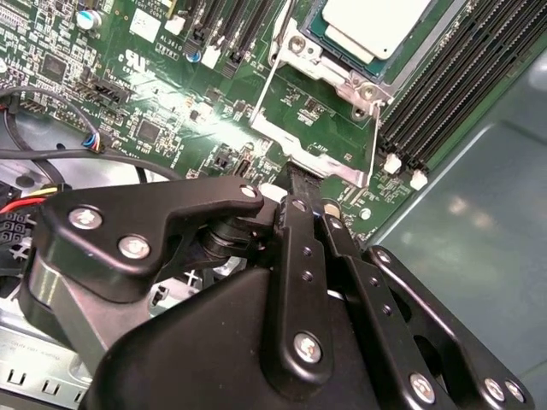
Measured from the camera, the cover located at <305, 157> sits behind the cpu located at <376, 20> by 34 mm.
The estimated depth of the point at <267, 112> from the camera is 196 mm.
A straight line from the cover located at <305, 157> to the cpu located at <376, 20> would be 78 mm long.
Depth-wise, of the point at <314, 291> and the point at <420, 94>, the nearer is the point at <314, 291>.
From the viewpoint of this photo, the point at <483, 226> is 164 mm away.
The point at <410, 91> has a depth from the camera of 187 mm.
